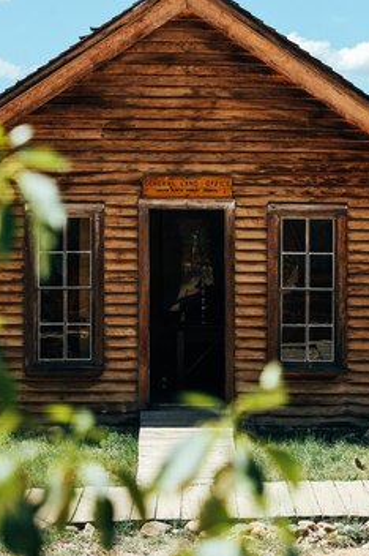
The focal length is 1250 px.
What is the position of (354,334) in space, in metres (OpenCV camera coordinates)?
(2.08, 0.69, 15.46)

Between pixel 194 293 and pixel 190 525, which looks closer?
pixel 190 525

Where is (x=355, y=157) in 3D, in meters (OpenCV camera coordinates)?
(2.09, -1.47, 15.22)

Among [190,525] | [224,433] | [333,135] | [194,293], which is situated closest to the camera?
[224,433]

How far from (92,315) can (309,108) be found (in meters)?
3.66

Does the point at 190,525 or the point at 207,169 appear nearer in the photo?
the point at 190,525

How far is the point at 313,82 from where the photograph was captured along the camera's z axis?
15035 millimetres

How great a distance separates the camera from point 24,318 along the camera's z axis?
604 inches

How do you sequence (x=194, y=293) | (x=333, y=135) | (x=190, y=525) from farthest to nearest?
(x=194, y=293) → (x=333, y=135) → (x=190, y=525)

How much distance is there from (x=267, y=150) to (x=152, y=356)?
16.7ft

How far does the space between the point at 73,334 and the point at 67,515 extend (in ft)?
45.5

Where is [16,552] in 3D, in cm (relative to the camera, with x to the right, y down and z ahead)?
(-18, 30, 138)

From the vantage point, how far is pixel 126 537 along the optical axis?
36.3 feet

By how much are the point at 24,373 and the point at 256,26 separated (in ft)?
16.6

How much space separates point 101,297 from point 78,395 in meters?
1.24

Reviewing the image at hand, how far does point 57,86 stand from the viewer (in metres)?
15.0

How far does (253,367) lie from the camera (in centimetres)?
1544

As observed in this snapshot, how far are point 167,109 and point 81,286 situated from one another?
2.41m

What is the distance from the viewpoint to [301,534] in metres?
11.0

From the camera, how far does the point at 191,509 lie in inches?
452

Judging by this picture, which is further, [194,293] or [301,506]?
[194,293]

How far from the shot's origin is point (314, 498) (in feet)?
38.5

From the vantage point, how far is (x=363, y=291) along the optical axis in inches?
607
